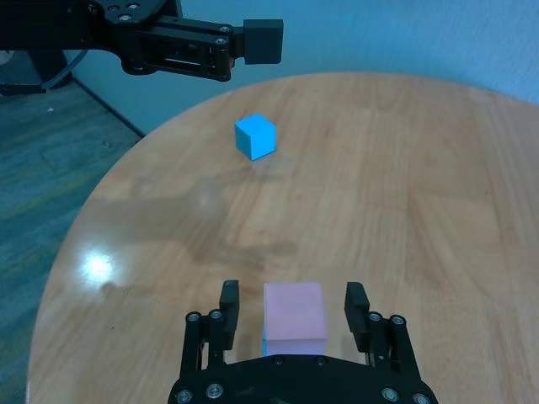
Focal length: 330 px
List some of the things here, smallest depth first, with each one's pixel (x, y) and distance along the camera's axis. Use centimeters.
pink cube: [295, 319], 15.6 cm
blue cube: [255, 135], 32.4 cm

